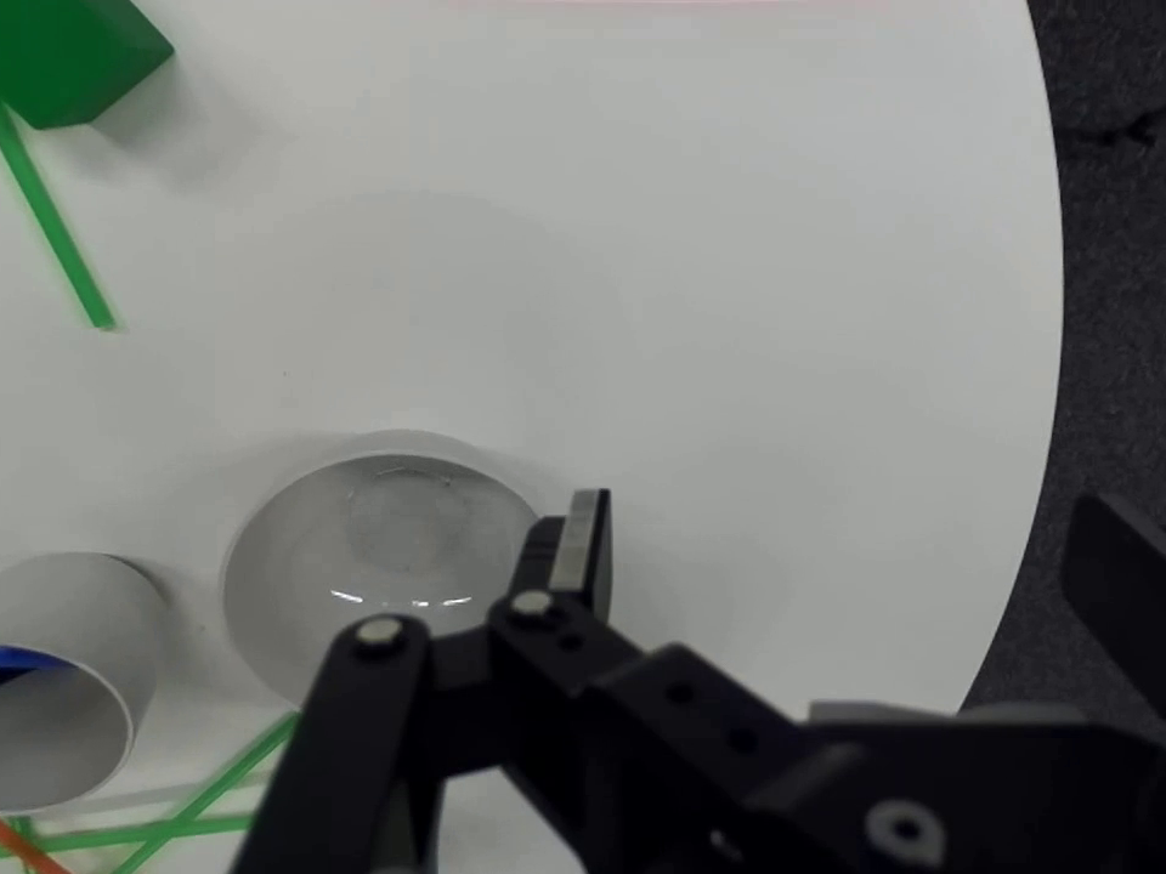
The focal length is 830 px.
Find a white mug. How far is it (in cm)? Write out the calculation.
Location: (20, 748)
Edges: (16, 813), (49, 555)
Size in the image = √((49 − 16)² + (813 − 555)²) = 260 px
True size ≈ 11.3 cm
Distance = focal length × true size / size in the image = 830 × 11.3 / 260 = 36.1 cm
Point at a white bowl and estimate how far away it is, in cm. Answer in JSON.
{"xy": [386, 535], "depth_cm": 44.8}
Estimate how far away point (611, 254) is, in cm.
42.4
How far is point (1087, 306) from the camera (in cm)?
139.8
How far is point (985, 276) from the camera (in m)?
0.484
